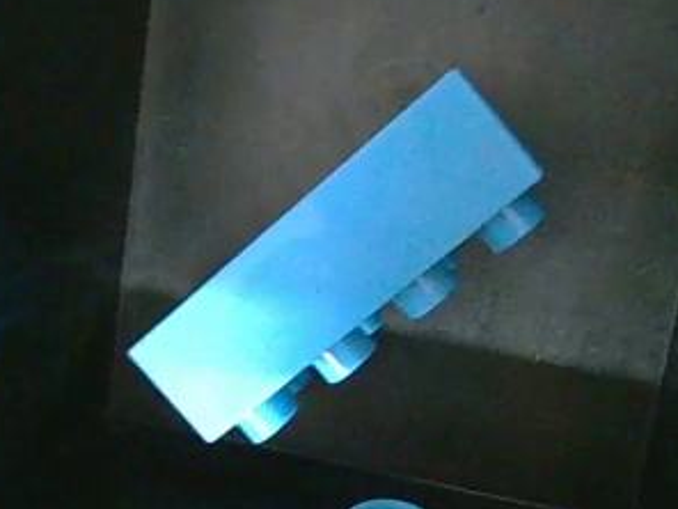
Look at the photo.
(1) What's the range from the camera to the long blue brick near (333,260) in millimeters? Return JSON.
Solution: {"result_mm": 129}
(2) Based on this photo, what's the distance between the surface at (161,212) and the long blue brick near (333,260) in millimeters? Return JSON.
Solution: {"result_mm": 49}
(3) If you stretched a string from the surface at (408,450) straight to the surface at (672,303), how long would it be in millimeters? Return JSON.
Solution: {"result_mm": 52}
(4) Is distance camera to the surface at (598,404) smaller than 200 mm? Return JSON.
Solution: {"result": true}
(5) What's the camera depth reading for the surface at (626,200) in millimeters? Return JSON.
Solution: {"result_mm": 151}
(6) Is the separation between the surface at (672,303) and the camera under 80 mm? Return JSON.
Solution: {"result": false}
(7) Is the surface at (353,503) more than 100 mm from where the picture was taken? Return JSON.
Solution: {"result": true}
